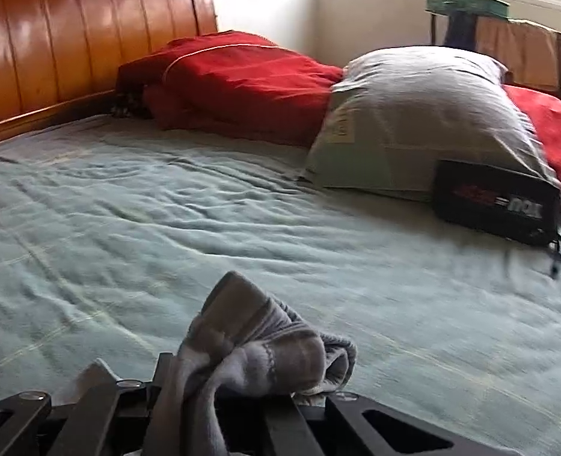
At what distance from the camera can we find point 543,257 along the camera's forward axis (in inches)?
21.95

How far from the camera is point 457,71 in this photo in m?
0.817

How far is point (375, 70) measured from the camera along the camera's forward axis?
90.3 centimetres

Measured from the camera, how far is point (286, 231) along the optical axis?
582 mm

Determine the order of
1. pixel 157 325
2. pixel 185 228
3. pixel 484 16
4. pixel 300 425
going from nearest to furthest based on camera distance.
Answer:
pixel 300 425
pixel 157 325
pixel 185 228
pixel 484 16

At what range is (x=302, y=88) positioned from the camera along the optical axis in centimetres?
99.3

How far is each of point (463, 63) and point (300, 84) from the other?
39.2cm

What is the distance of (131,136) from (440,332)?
2.814 feet

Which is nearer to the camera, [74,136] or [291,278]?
[291,278]

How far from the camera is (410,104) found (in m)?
0.743

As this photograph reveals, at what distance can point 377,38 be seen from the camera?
7.737ft

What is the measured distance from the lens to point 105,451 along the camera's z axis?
6.7 cm

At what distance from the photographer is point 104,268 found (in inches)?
18.45

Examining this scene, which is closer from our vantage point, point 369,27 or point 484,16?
point 484,16

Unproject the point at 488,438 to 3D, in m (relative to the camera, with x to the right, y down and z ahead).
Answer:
(0.164, 0.150, 0.286)

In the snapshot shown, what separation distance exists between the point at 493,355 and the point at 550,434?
3.93 inches

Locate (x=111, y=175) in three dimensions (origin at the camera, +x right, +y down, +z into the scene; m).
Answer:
(-0.295, -0.095, 0.754)

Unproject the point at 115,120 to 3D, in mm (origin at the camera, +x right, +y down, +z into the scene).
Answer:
(-465, -319, 1212)

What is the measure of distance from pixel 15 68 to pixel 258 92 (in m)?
0.648

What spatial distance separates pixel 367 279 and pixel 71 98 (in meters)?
1.049

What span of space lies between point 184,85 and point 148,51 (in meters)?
0.466

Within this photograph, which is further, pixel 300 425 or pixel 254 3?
pixel 254 3

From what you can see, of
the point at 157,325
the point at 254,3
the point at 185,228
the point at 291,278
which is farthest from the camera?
the point at 254,3
